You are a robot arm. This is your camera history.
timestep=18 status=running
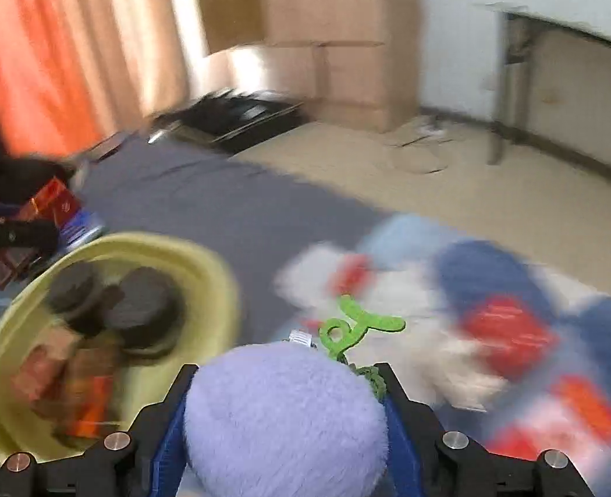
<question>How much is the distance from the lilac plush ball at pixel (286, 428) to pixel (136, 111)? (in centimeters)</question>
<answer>~189.5 centimeters.</answer>
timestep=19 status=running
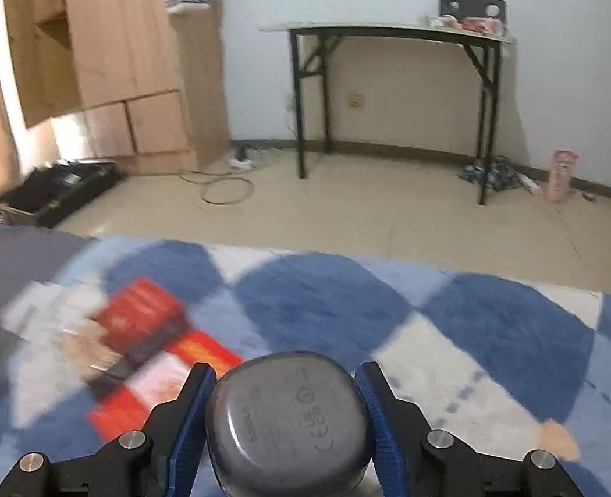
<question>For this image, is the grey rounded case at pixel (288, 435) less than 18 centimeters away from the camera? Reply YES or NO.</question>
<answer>YES.</answer>
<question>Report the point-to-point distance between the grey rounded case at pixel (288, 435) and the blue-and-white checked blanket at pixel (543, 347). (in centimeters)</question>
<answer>~18.9 centimeters.</answer>
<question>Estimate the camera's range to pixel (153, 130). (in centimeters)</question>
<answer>~156.1 centimeters.</answer>
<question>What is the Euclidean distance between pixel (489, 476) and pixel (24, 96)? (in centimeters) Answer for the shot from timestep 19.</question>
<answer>~214.4 centimeters.</answer>
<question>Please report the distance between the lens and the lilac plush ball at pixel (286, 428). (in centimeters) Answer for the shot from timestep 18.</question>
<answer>~8.4 centimeters.</answer>
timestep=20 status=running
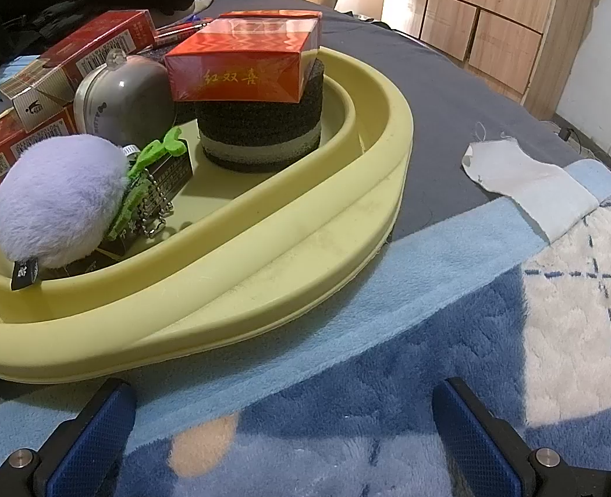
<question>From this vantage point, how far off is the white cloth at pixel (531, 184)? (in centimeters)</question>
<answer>~16.2 centimeters.</answer>
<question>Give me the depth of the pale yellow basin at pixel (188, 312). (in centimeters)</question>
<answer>~8.8 centimeters.</answer>
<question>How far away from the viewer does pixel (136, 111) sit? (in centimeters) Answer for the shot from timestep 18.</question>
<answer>~160.4 centimeters.</answer>
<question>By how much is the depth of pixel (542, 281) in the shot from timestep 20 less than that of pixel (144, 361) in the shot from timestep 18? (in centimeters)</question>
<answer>12.4 centimeters.</answer>
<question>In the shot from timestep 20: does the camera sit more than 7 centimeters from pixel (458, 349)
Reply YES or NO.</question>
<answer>YES.</answer>
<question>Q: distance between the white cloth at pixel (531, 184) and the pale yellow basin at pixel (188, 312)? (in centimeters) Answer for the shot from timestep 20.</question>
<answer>~17.5 centimeters.</answer>
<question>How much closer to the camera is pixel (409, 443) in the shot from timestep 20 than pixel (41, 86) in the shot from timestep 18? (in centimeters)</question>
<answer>105.2 centimeters.</answer>
